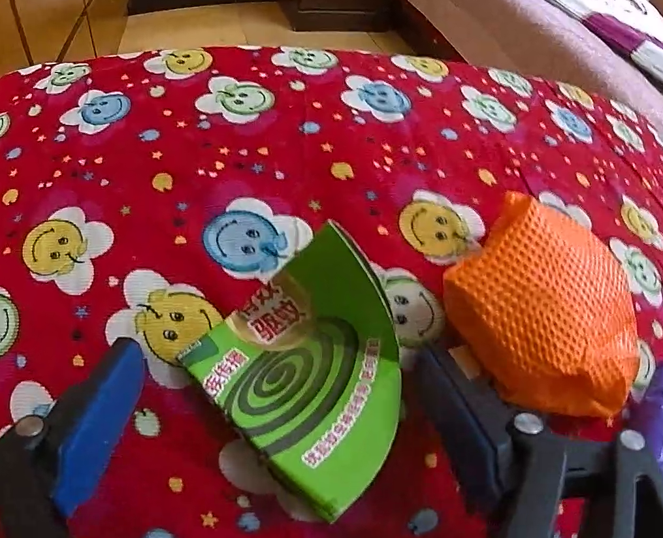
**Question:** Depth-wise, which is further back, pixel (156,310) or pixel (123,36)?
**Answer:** pixel (123,36)

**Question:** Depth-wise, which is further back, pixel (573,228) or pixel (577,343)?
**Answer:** pixel (573,228)

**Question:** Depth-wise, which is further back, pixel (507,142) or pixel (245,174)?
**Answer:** pixel (507,142)

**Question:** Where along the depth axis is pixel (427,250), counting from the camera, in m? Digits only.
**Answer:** 0.148

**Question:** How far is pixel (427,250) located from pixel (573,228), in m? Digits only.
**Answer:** 0.057

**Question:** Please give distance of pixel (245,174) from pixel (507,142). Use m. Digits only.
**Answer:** 0.142

